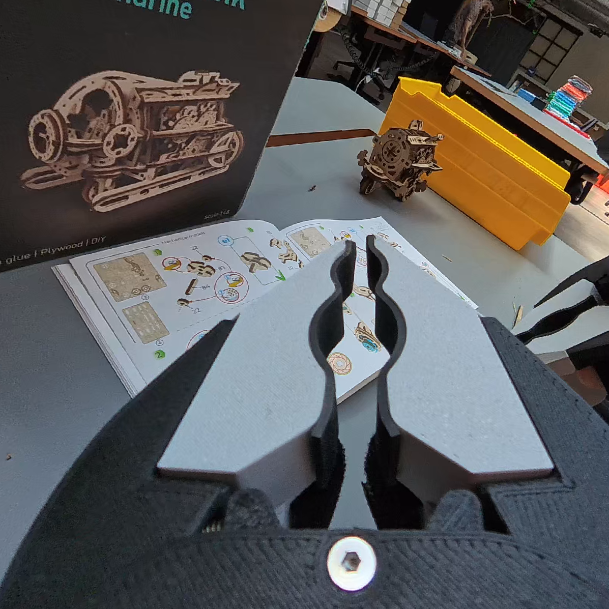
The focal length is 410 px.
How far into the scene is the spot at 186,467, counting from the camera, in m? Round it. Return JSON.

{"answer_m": 0.07}

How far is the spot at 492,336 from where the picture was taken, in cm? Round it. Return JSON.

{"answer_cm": 9}

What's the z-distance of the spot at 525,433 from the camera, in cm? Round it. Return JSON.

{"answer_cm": 7}

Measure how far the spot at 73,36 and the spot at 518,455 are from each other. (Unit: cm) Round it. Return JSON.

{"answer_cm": 19}

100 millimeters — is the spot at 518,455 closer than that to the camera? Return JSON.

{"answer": true}

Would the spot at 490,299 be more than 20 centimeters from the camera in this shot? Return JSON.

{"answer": true}

